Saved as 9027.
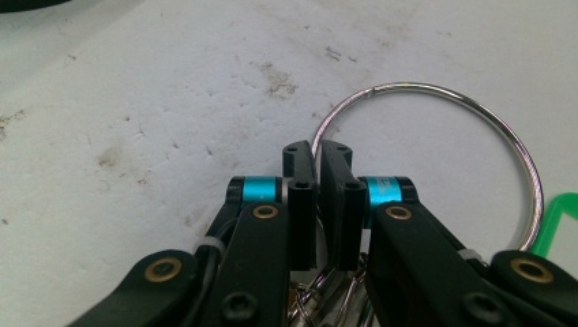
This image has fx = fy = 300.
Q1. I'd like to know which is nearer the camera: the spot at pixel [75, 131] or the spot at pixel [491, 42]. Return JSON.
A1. {"estimate": "spot at pixel [75, 131]"}

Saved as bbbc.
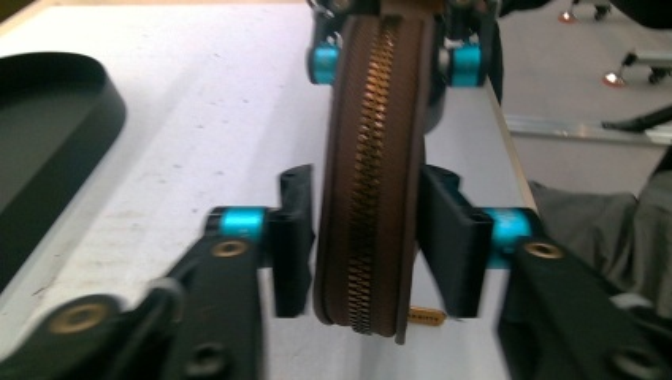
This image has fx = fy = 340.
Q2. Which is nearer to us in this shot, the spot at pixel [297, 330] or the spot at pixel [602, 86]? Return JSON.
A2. {"estimate": "spot at pixel [297, 330]"}

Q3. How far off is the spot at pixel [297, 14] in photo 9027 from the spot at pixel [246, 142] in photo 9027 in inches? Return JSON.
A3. {"estimate_in": 3.1}

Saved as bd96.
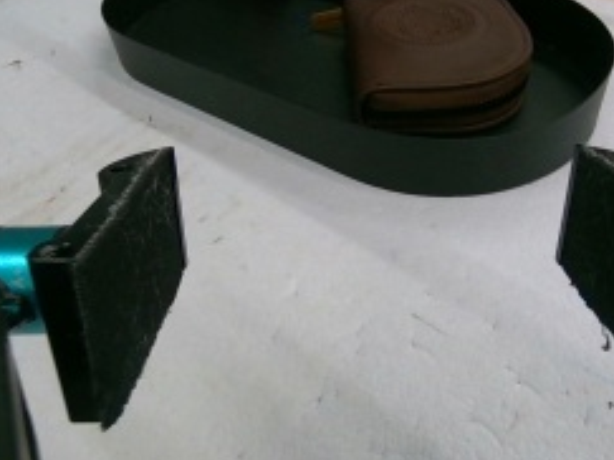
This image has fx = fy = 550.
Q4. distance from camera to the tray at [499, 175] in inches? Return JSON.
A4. {"estimate_in": 8.4}

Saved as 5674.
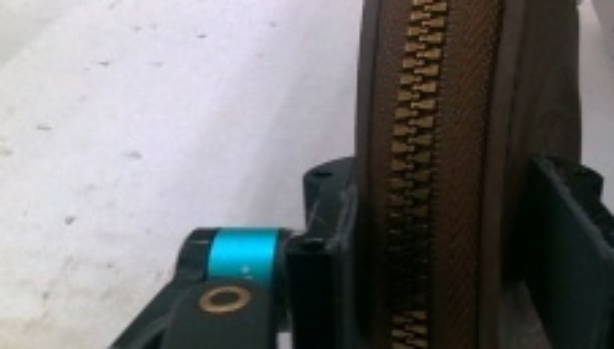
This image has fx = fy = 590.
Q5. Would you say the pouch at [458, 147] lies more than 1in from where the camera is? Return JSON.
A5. {"estimate": true}

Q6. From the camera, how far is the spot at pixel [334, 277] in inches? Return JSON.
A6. {"estimate_in": 3.0}

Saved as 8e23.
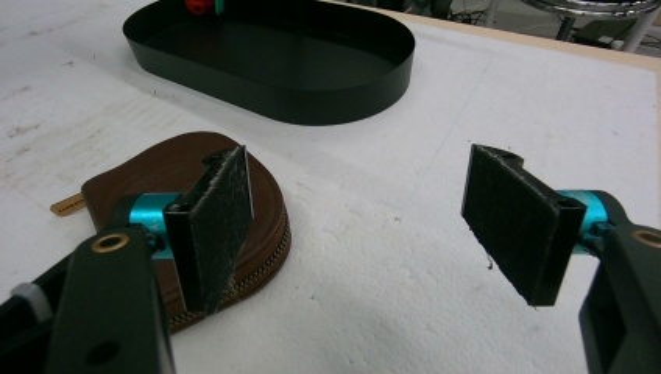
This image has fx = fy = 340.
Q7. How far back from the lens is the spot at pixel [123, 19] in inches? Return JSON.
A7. {"estimate_in": 16.5}

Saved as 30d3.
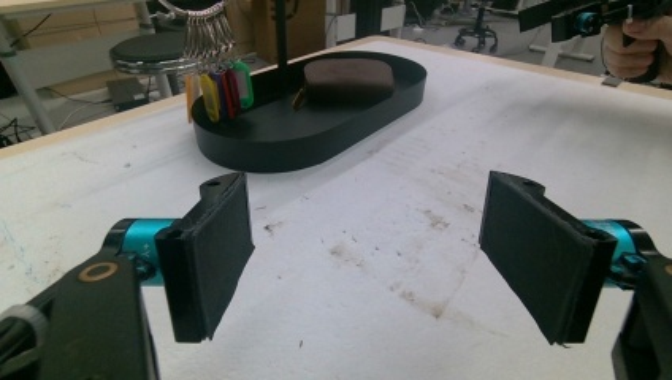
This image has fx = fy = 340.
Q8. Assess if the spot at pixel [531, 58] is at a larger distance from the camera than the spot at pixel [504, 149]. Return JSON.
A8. {"estimate": true}

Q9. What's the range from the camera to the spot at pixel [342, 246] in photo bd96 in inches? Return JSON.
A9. {"estimate_in": 8.2}

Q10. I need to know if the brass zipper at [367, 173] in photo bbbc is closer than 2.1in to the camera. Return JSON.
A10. {"estimate": false}

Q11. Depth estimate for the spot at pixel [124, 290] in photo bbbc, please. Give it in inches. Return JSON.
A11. {"estimate_in": 7.0}

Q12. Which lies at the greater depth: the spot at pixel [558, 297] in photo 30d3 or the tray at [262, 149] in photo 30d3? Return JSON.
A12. {"estimate": "tray at [262, 149] in photo 30d3"}

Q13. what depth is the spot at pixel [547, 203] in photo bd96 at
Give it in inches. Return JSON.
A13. {"estimate_in": 8.4}

